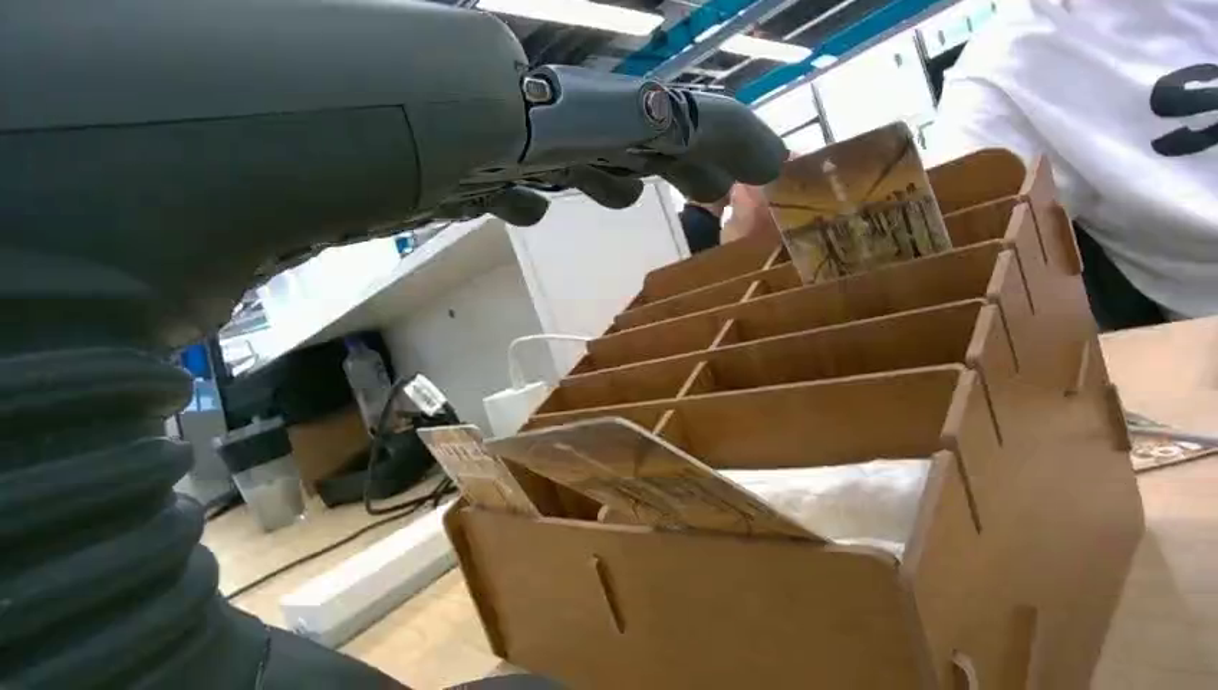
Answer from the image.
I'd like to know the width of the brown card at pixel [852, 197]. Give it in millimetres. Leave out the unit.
49
